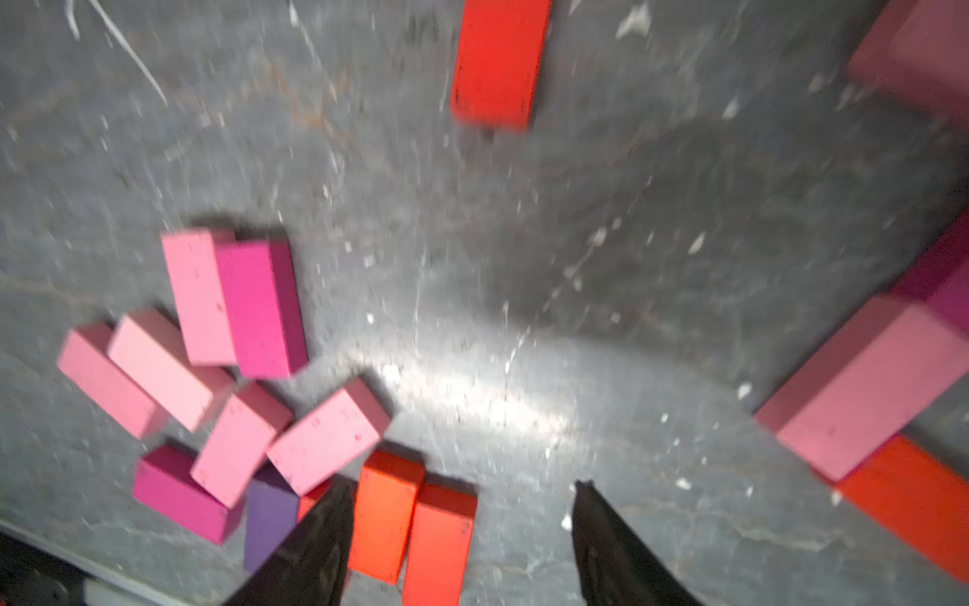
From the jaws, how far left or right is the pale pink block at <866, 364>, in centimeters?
14.3 cm to the right
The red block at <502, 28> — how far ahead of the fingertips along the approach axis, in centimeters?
8.6 cm
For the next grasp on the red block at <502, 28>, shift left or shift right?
Right
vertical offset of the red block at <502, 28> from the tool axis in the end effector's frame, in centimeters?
11.6 cm up
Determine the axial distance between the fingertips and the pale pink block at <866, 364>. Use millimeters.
39 mm
